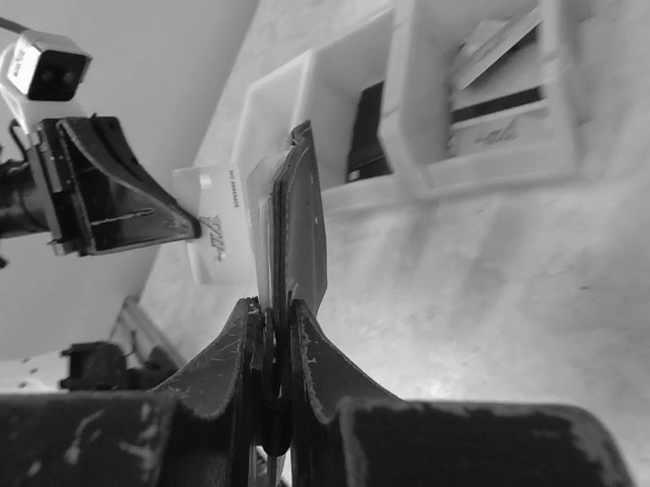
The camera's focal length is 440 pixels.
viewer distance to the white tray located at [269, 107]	55.2 cm
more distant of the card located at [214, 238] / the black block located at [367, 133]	the black block
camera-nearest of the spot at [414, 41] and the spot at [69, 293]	the spot at [414, 41]
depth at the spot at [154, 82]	78.3 cm
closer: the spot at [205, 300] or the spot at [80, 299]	the spot at [205, 300]
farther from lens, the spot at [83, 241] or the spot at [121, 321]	the spot at [121, 321]
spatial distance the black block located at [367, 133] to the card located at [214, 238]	23.9 cm
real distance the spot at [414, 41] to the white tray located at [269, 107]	23.4 cm
